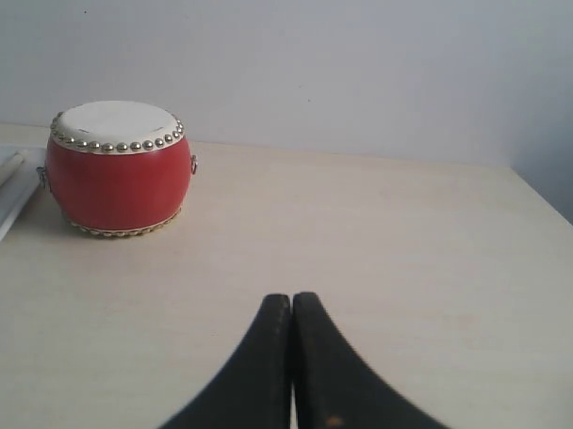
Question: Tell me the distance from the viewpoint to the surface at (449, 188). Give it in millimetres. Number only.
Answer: 647

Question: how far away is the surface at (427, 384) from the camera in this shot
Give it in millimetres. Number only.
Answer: 353

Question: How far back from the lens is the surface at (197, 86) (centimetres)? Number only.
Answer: 63.5

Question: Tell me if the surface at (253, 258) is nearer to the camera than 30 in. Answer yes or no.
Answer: yes

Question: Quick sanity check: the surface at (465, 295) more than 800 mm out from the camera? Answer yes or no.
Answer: no

